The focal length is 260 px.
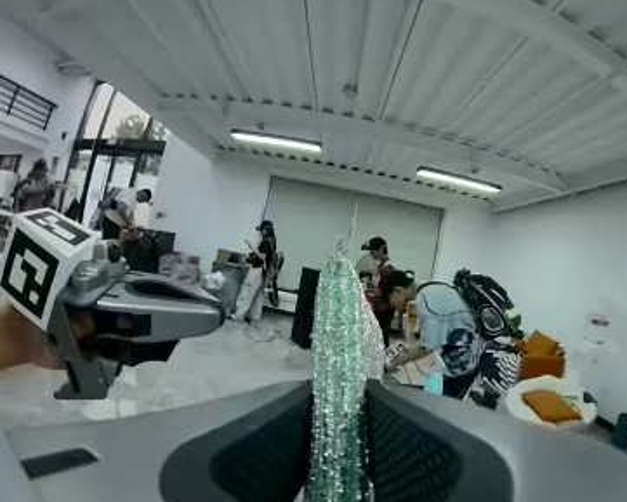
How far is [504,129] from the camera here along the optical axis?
2.185 m

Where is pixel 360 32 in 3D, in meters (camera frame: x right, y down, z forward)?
(0.300, -1.634, 1.604)

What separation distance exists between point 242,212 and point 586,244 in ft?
17.972

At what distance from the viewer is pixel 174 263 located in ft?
14.427

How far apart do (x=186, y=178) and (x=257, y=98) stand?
289.6 centimetres

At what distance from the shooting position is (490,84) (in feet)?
5.481

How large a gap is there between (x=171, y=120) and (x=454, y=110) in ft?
12.170

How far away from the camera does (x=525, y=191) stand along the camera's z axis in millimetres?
3394

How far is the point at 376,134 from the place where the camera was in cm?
286.2

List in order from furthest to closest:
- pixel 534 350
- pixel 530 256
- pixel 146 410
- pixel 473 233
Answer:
pixel 473 233 → pixel 530 256 → pixel 534 350 → pixel 146 410

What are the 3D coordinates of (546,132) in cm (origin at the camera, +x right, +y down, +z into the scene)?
(233.6, -124.3, 193.4)

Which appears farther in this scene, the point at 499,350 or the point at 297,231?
the point at 297,231

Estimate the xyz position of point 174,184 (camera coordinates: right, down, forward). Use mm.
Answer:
(-2842, -1329, 5061)

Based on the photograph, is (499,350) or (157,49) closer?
(157,49)

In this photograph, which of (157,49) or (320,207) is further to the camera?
(320,207)

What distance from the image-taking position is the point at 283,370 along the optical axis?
8.932 ft

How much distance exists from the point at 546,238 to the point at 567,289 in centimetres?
87.0

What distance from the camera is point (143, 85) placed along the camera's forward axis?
2.696 m

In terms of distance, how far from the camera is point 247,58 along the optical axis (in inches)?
85.28

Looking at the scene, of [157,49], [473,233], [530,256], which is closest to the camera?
[157,49]

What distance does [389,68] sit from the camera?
191.2 cm

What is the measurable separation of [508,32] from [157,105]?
12.766ft

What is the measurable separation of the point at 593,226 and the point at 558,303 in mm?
1099
